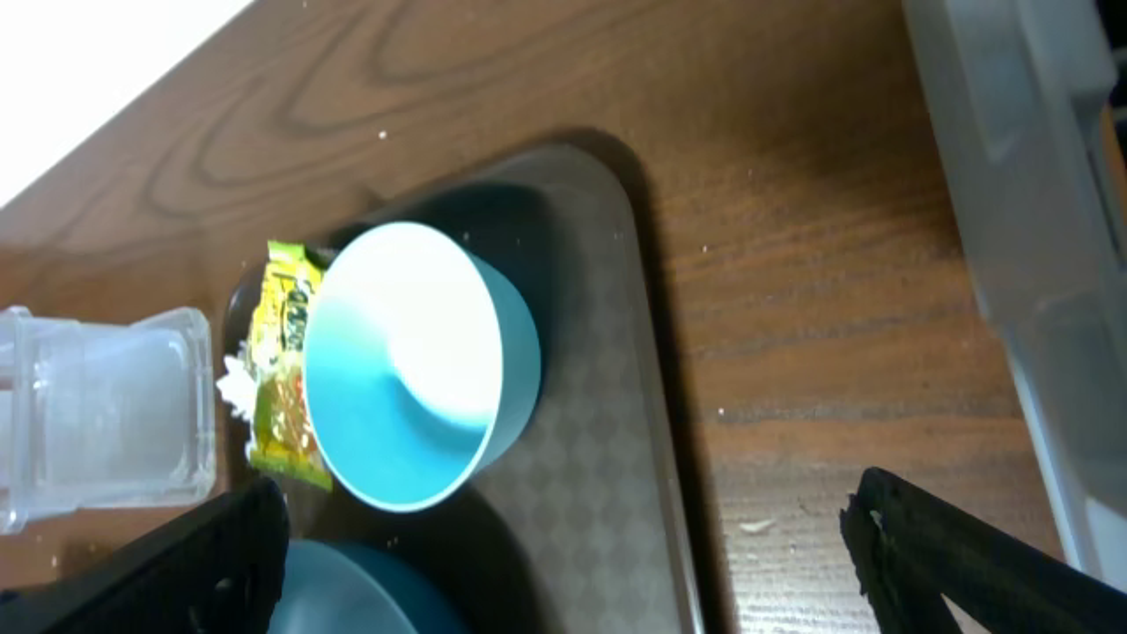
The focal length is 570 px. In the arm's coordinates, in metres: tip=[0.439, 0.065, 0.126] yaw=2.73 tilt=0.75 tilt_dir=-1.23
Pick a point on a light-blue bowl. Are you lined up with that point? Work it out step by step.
Light-blue bowl: at (419, 333)
Where the gripper would land if lowered straight down: (756, 440)
Gap right in the picture ~ -0.165 m
Gap up in the picture ~ 0.043 m
Picture right, in the arm's axes = (cos(yaw), sin(yaw)) = (cos(2.73), sin(2.73)) = (-0.916, 0.400)
Picture up, in the arm's axes = (-sin(yaw), cos(yaw)) = (-0.400, -0.916)
Move = gap right * picture right + gap up * picture up = -0.165 * (-0.916, 0.400) + 0.043 * (-0.400, -0.916) = (0.134, -0.105) m
Target = tip + move = (0.439, 0.065) + (0.134, -0.105) = (0.573, -0.040) m
Length of the move = sqrt(0.134**2 + (-0.105)**2) = 0.170 m
Lined up (within 0.02 m)? 0.170 >= 0.02, so no
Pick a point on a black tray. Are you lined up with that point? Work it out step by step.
Black tray: at (553, 553)
Where the gripper would land if lowered straight down: (756, 440)
Gap right in the picture ~ -0.087 m
Gap up in the picture ~ -0.054 m
Picture right, in the arm's axes = (cos(yaw), sin(yaw)) = (cos(2.73), sin(2.73)) = (-0.916, 0.400)
Picture up, in the arm's axes = (-sin(yaw), cos(yaw)) = (-0.400, -0.916)
Move = gap right * picture right + gap up * picture up = -0.087 * (-0.916, 0.400) + (-0.054) * (-0.400, -0.916) = (0.101, 0.015) m
Target = tip + move = (0.439, 0.065) + (0.101, 0.015) = (0.540, 0.080) m
Length of the move = sqrt(0.101**2 + 0.015**2) = 0.102 m
Lined up (within 0.02 m)? 0.102 >= 0.02, so no
